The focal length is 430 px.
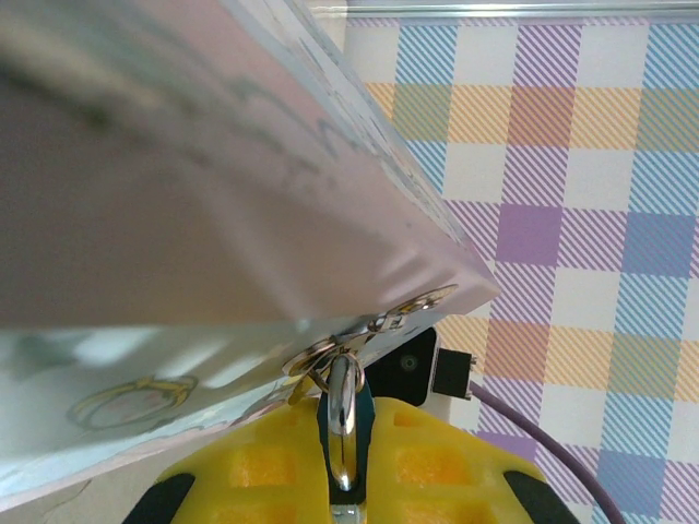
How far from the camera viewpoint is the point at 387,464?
0.07 meters

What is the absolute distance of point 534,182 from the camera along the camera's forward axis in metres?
0.64

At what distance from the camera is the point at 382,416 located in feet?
0.27

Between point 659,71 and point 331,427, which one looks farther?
point 659,71

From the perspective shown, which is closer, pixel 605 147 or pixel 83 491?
pixel 83 491

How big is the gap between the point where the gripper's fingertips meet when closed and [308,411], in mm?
13

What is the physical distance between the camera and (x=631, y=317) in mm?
620

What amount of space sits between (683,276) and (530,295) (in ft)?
0.69

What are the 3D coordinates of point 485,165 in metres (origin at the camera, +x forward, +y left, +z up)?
(0.653, -0.217, 0.150)

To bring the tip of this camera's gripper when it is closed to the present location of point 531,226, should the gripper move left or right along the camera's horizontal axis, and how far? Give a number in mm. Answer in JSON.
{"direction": "right", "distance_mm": 282}

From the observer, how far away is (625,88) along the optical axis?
61.5 cm

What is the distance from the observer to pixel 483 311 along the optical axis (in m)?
0.66

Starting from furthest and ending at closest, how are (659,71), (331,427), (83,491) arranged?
1. (659,71)
2. (83,491)
3. (331,427)

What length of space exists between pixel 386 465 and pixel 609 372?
690mm

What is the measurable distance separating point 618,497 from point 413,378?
2.072 feet

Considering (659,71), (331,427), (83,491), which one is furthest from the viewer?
(659,71)

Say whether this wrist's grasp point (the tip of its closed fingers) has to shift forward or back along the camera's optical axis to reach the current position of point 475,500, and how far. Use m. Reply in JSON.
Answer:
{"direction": "back", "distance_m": 0.035}

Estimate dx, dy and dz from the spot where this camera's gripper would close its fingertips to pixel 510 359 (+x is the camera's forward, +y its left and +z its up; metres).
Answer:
(0.560, -0.255, -0.112)

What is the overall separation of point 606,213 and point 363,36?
0.46m

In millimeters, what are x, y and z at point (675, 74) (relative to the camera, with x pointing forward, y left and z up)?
(603, -472, 268)

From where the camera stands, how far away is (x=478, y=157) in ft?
2.15

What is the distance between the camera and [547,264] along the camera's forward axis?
640 mm

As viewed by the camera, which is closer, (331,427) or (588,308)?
(331,427)

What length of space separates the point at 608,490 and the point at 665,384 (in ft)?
0.59

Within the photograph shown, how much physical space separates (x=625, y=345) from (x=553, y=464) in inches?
8.15

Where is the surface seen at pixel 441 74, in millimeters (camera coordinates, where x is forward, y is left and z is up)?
(662, -153, 293)

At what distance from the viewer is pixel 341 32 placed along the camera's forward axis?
0.61 metres
